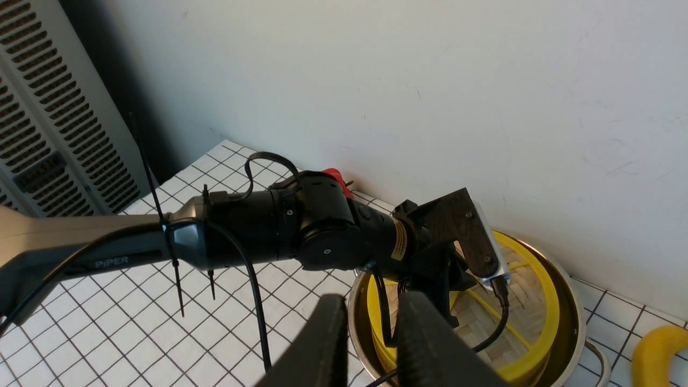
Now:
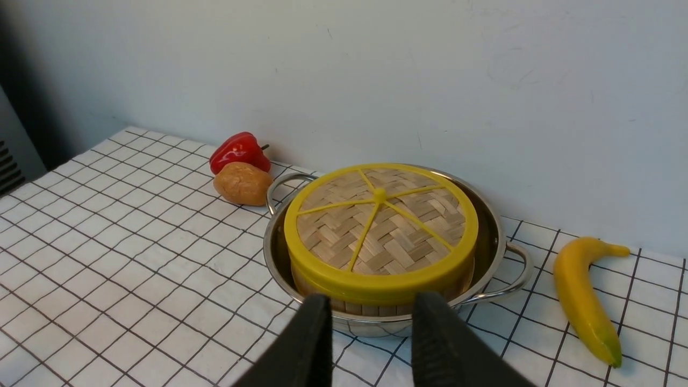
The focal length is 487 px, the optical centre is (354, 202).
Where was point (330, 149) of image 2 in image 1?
[413, 192]
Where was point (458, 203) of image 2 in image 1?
[540, 289]
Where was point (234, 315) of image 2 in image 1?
hidden
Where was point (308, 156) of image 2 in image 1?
[390, 191]
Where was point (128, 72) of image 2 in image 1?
[224, 94]
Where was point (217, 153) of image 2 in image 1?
hidden
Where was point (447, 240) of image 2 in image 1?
[525, 337]
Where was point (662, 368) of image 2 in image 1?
out of view
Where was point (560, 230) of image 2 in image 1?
[644, 308]
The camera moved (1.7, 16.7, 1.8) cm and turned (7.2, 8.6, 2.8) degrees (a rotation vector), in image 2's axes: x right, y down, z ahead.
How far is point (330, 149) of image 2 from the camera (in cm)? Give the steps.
Same point in image 1: (413, 192)
Lens distortion: small
Corrected for the turn = (413, 192) rotated by (-7.2, -8.6, -2.8) degrees = (341, 252)
Shift in y = 252 - 149 = 103 px
Pixels from centre = 252 - 202 = 50 px
Depth = (focal length * move down - pixels from centre * move ahead) / shift = (487 * 16.7 - 50 * 1.8) / 103 = (8132.9 - 90) / 103 = 8042.9 / 103 = 78.1 cm
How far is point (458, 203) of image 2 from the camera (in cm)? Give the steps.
Same point in image 1: (540, 289)
Lens distortion: small
Corrected for the turn = (540, 289) rotated by (-7.2, -8.6, -2.8) degrees = (470, 341)
Shift in y = 341 - 203 = 138 px
Pixels from centre = 341 - 202 = 139 px
Depth = (focal length * move down - pixels from centre * move ahead) / shift = (487 * 16.7 - 139 * 1.8) / 138 = (8132.9 - 250.2) / 138 = 7882.7 / 138 = 57.1 cm
